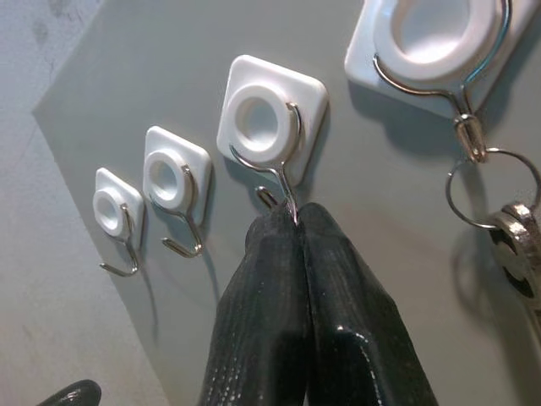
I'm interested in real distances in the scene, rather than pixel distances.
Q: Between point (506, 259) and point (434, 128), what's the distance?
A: roughly 1.6 inches
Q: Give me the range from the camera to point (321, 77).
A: roughly 4.6 inches
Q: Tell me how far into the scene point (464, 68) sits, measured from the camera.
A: roughly 3.4 inches
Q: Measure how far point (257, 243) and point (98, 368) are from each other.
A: roughly 11.3 inches
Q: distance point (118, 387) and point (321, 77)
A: roughly 11.2 inches
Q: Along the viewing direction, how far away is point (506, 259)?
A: roughly 3.5 inches
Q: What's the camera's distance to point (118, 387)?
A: roughly 10.8 inches
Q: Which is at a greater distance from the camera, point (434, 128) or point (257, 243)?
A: point (434, 128)
